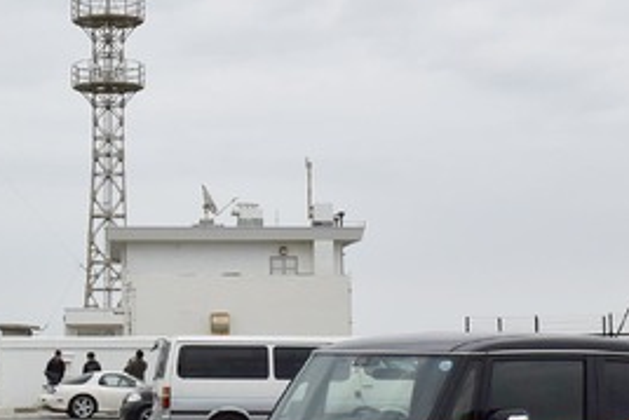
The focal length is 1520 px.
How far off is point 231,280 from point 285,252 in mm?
3622

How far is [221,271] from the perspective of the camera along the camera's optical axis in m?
48.9

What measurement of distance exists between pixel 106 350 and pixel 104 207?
20.8 meters

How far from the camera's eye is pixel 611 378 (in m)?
9.88

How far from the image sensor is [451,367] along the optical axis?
30.3 feet

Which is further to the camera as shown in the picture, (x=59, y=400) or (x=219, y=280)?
(x=219, y=280)

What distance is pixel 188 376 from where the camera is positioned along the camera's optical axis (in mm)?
23889

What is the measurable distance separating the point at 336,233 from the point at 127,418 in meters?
19.3

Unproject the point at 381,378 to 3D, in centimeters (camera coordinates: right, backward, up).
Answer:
(41, -945, -104)

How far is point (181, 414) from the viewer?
78.3 feet

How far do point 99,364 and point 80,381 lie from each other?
134 inches

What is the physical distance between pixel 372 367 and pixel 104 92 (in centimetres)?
5379

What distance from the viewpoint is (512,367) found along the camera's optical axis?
9414 mm

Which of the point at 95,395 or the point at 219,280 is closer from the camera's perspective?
the point at 95,395

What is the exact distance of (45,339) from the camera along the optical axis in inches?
1627

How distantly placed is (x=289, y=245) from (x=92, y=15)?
17891mm

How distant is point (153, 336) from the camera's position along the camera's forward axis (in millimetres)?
43388

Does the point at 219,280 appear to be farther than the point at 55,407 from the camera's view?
Yes

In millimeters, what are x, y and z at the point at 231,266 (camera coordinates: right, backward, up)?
(-2686, -48946, -1818)

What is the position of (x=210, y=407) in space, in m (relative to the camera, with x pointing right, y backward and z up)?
(-1.64, -23.79, -3.09)

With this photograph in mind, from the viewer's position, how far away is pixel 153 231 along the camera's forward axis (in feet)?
157
